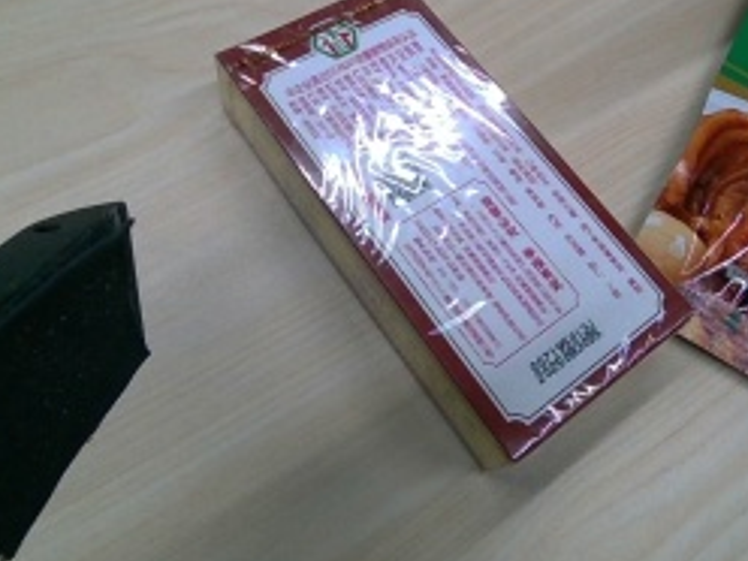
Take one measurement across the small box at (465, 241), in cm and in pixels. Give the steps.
Physical span ≈ 11.8 cm
Edges: (287, 25), (594, 397)
Apparent span = sqrt((594 - 287)^2 + (397 - 25)^2) = 482 px
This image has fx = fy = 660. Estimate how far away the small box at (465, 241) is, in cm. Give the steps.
Distance = focal length * physical span / apparent span = 660 * 11.8 / 482 = 16.2 cm
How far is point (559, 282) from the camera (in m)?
0.150
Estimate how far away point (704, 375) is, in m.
0.170
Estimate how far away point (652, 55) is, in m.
0.215
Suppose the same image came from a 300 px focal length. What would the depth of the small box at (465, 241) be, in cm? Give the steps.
Distance = focal length * physical span / apparent span = 300 * 11.8 / 482 = 7.3 cm
